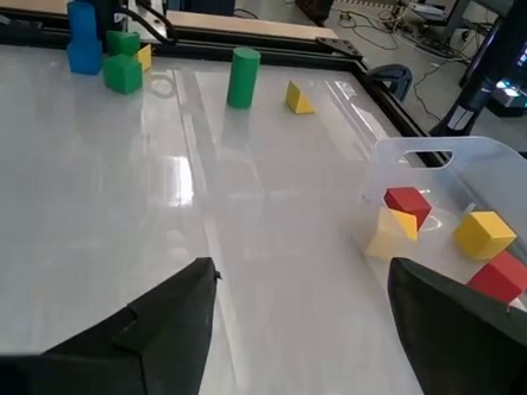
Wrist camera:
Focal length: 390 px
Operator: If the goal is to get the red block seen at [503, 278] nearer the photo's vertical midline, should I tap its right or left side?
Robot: right
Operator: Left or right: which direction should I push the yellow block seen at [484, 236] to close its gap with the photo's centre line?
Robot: left
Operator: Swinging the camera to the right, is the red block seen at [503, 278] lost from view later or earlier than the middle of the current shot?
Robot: later
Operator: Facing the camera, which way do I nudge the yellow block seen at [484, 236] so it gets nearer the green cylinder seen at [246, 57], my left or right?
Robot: right
